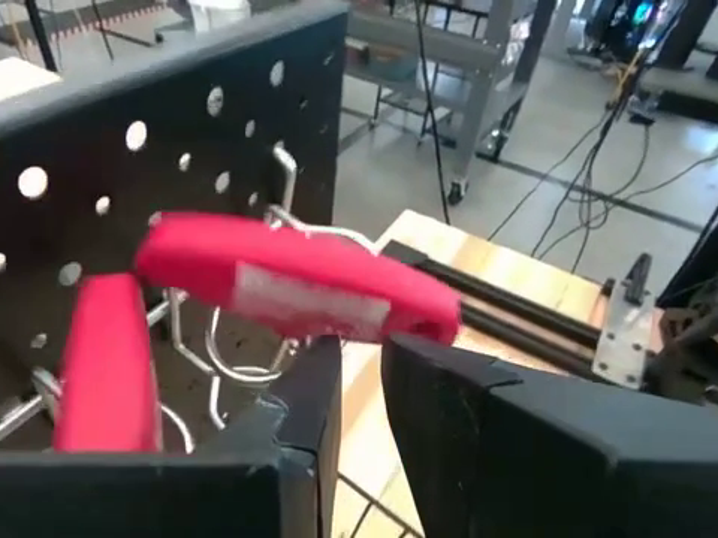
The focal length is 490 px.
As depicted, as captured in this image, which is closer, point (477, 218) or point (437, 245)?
point (437, 245)

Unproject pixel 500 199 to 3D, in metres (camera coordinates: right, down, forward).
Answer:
(0.663, -0.329, 2.357)

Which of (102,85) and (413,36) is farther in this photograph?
(413,36)

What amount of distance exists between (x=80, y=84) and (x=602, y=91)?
3992 mm

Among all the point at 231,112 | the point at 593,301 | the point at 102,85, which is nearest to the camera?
the point at 102,85

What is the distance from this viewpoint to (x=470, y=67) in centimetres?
190.6

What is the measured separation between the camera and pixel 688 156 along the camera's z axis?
116.92 inches

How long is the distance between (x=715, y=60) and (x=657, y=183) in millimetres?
2063

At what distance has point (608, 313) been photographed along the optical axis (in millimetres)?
657

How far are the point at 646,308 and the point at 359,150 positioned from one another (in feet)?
7.024

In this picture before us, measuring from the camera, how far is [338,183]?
2387mm

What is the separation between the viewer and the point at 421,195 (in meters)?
2.363

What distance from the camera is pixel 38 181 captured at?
0.096 m

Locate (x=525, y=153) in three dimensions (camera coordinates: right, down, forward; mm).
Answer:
(903, -633, 2723)

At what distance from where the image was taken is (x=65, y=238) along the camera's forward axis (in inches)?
4.21

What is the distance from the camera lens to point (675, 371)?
0.531 meters

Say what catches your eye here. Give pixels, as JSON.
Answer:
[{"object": "glossy red handle", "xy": [286, 280]}]

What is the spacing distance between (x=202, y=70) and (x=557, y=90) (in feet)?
12.431
